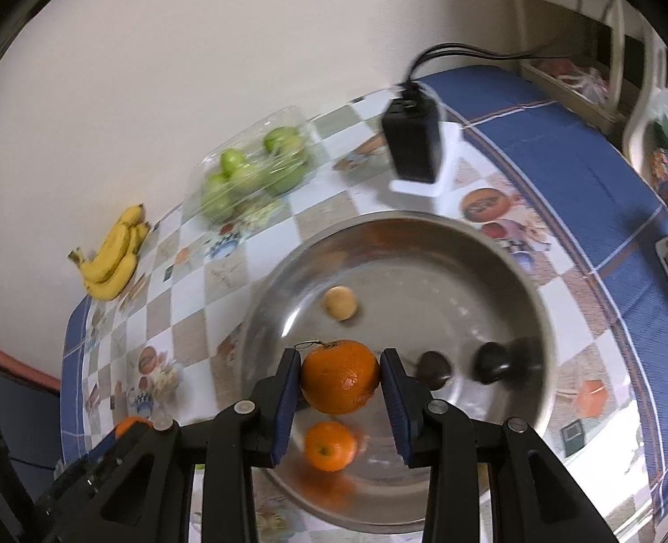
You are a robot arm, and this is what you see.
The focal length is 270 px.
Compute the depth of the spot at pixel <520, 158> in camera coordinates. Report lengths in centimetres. 22.6 cm
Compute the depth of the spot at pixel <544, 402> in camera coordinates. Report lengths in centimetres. 11.0 cm
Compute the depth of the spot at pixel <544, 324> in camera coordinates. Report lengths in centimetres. 13.0 cm
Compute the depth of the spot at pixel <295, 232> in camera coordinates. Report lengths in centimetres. 28.6 cm
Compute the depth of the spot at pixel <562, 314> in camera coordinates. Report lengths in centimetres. 15.2 cm
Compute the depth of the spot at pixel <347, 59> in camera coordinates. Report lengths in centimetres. 32.2 cm
